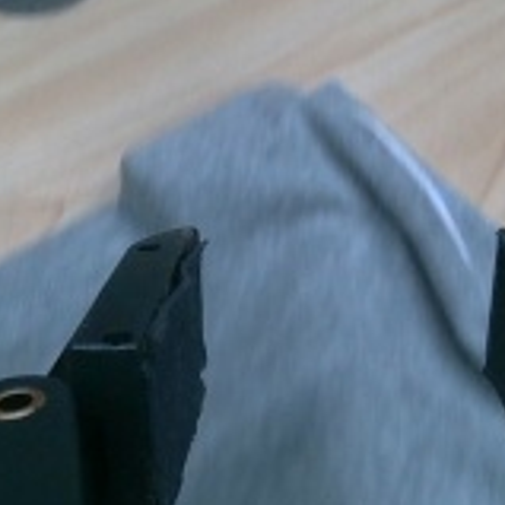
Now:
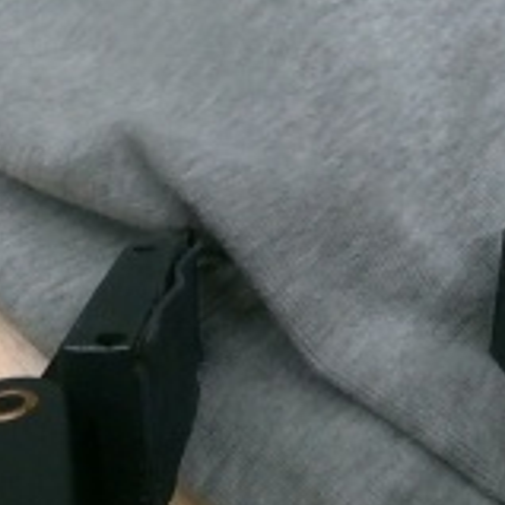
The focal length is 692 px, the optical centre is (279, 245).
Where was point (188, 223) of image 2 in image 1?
moved
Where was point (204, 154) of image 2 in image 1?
moved
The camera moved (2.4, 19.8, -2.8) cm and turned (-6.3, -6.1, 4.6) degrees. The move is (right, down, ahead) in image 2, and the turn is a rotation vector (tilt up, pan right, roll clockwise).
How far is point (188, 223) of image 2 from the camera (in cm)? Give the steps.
Same point in image 1: it moved, so can't triangulate
Estimated depth ≈ 9.9 cm
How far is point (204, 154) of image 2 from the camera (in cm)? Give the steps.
Same point in image 1: it moved, so can't triangulate
Estimated depth ≈ 10.0 cm
